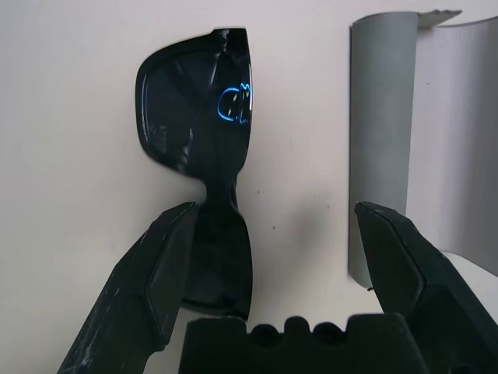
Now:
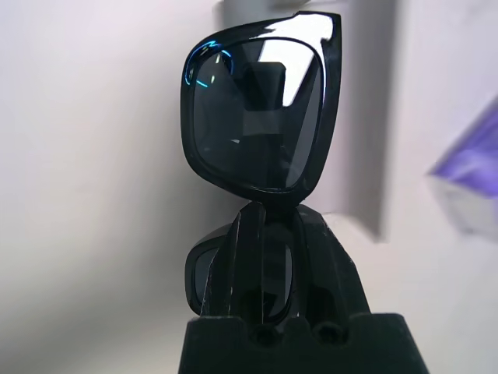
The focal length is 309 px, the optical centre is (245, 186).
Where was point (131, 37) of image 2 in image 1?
[266, 52]
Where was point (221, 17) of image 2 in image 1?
[352, 38]
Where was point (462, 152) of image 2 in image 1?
out of view
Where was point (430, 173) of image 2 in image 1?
out of view
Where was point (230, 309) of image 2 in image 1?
on the gripper
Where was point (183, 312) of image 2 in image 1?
hidden
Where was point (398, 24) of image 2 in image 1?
out of view
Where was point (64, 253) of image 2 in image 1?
hidden
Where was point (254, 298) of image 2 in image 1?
on the gripper
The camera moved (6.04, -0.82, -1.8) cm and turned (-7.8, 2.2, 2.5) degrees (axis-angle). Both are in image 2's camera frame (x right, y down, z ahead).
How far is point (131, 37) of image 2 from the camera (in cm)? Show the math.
Match in image 1: (266, 52)
Lens distortion: small
Corrected for the turn = (266, 52) rotated by (7.8, -2.2, -2.5) degrees = (248, -2)
Parallax in x = 248 - 131 = 117 px
Pixels from centre = 248 - 245 = 3 px
Depth = (focal length * move right - pixels from centre * move ahead) / parallax = (309 * 6.04 - 3 * (-1.8)) / 117 = (1866.36 - (-5.4)) / 117 = 1871.76 / 117 = 16.0 cm
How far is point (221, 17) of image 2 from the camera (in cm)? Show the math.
Match in image 1: (352, 38)
Lens distortion: small
Corrected for the turn = (352, 38) rotated by (7.8, -2.2, -2.5) degrees = (339, -20)
Parallax in x = 339 - 221 = 118 px
Pixels from centre = 339 - 245 = 94 px
Depth = (focal length * move right - pixels from centre * move ahead) / parallax = (309 * 6.04 - 94 * (-1.8)) / 118 = (1866.36 - (-169.2)) / 118 = 2035.56 / 118 = 17.3 cm
